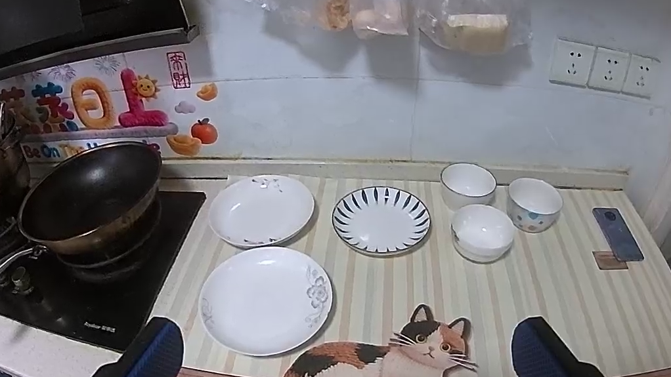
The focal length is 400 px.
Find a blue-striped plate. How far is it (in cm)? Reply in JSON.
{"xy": [381, 219], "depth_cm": 75.0}
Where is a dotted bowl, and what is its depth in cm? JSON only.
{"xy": [534, 204], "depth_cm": 71.3}
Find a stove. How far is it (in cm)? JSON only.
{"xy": [81, 267], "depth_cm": 61.1}
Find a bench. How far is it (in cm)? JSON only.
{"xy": [572, 313], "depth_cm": 56.6}
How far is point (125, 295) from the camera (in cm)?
60.5
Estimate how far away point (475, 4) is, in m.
0.536
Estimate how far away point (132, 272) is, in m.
0.641
